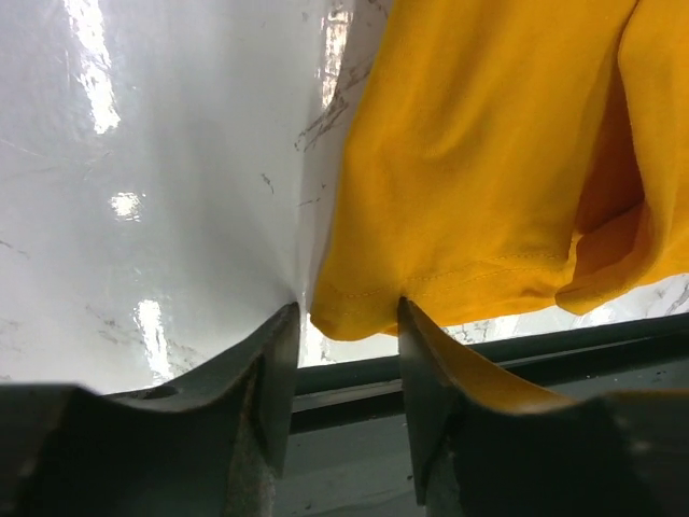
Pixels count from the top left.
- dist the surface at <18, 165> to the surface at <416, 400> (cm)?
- 11.1 cm
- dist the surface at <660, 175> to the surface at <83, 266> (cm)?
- 17.3 cm
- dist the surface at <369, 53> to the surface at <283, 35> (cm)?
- 2.3 cm
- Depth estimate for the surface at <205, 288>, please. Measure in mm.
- 135 mm
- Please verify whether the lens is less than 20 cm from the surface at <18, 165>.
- yes
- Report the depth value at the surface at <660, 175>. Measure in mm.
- 127 mm
